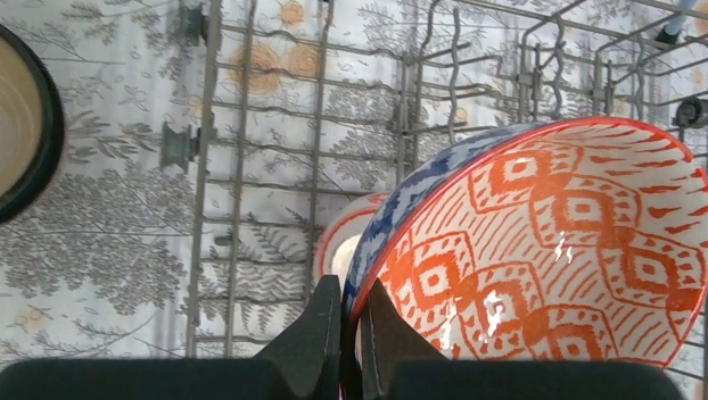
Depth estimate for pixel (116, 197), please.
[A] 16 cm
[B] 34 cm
B
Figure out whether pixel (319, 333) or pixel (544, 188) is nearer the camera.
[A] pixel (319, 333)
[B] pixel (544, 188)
A
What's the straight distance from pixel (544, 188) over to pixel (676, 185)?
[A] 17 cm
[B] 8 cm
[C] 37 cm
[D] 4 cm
D
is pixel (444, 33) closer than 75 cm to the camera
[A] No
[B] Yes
B
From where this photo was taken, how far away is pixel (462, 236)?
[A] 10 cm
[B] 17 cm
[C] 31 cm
B
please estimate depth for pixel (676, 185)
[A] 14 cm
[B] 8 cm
A
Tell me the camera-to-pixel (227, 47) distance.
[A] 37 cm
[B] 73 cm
A
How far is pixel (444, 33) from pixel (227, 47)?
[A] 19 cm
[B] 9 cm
A
